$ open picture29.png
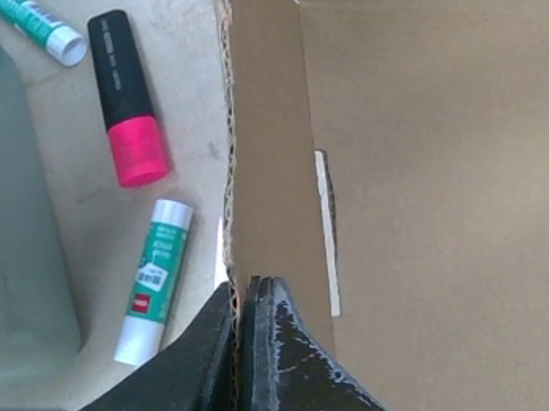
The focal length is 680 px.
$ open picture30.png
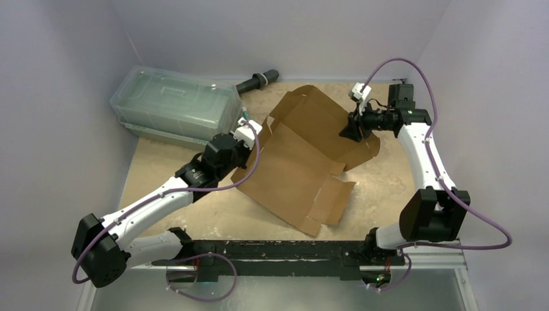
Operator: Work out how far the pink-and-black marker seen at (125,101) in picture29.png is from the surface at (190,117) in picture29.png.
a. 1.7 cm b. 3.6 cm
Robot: b
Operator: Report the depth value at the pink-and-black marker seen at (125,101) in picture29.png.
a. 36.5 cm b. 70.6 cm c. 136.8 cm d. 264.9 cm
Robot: a
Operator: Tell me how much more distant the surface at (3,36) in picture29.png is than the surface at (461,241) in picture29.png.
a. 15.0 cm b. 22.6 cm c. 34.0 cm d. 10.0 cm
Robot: a
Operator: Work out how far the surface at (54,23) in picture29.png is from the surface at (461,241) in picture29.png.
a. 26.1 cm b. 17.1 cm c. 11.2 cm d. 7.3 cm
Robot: a
